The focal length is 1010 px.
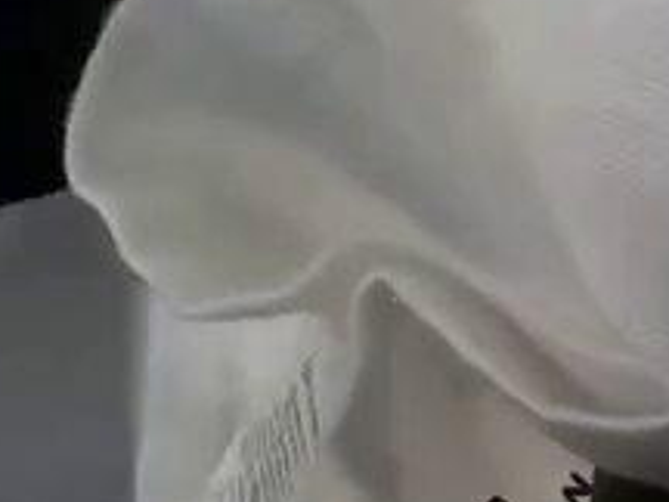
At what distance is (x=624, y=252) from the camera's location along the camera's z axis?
0.306ft

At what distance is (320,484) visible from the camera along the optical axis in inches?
4.94

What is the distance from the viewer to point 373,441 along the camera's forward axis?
4.77 inches

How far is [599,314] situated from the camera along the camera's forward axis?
96 millimetres

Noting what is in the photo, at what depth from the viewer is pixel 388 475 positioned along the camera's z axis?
4.78 inches

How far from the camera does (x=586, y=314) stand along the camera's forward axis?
0.318ft

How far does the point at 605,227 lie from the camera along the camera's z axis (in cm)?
9.4
